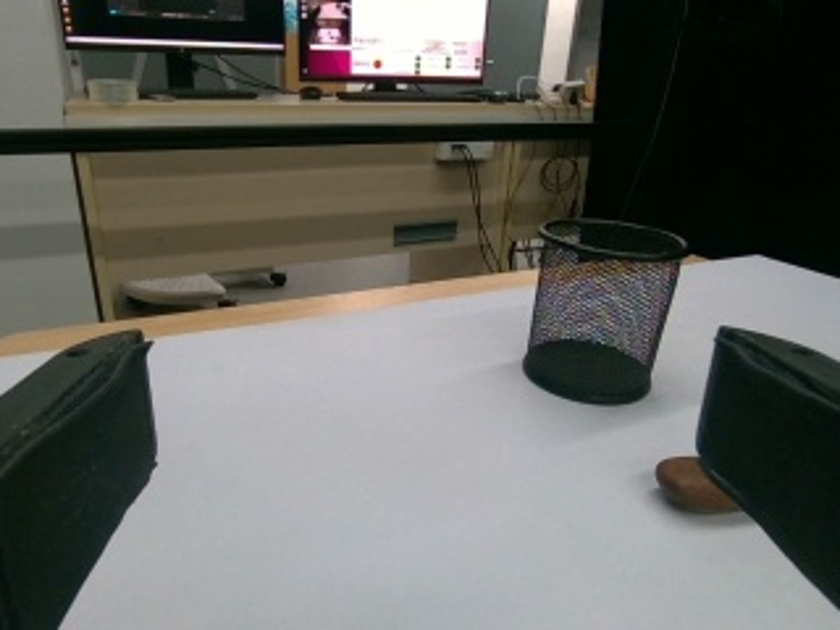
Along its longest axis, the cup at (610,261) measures one hundred twenty-three millimetres.
